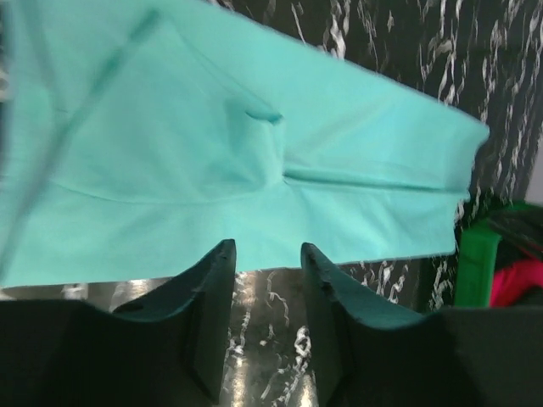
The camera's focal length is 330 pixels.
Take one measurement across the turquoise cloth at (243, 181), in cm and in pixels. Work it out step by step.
Physical size ~ 22.8 cm
Endpoints: (243, 18), (243, 270)
Apparent size = 270 - 18 = 252 px
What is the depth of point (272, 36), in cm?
29.2
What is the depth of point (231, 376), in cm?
36.3
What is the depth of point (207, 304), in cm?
8.3
